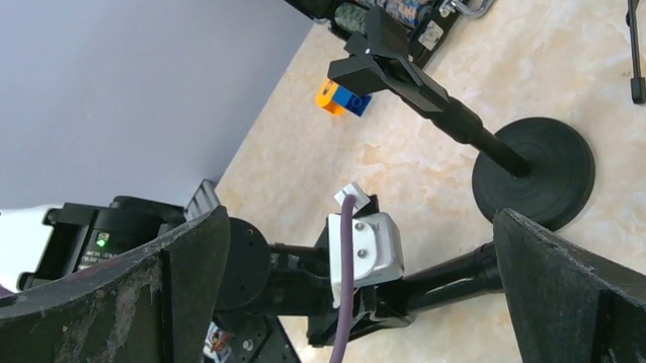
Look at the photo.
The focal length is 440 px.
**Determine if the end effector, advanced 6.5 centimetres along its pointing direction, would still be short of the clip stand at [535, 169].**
Yes

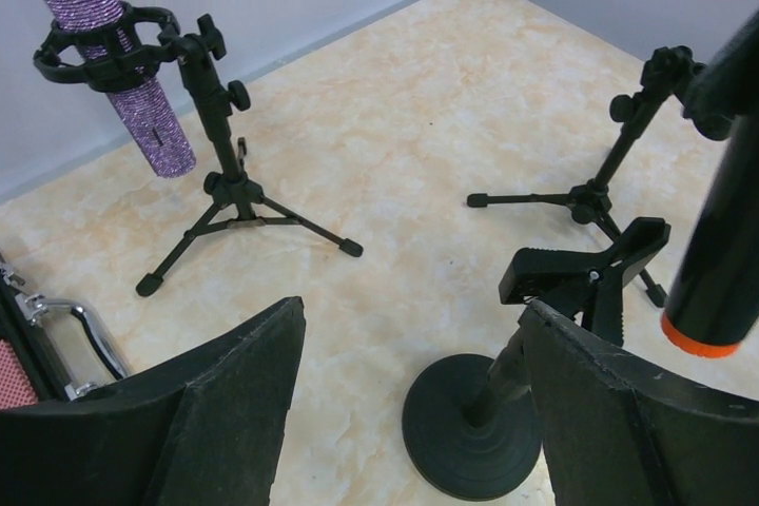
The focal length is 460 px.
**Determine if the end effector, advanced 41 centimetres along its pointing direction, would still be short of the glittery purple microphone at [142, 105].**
No

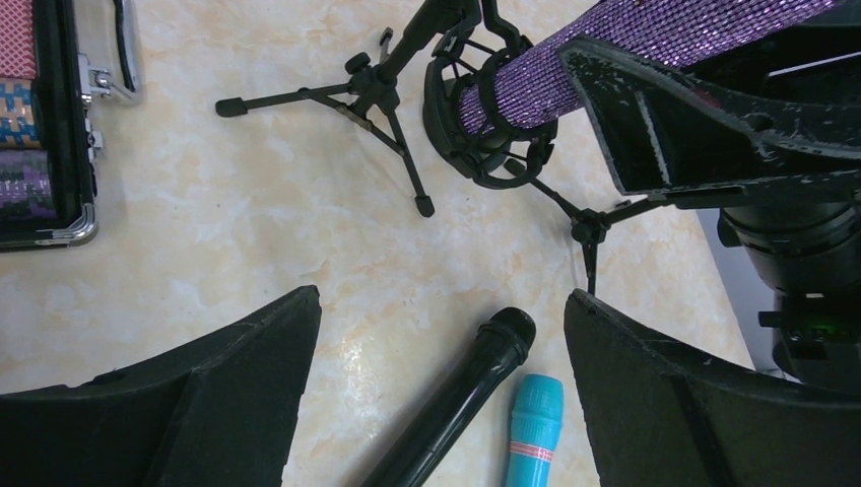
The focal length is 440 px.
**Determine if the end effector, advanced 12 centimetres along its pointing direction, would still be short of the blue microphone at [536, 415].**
No

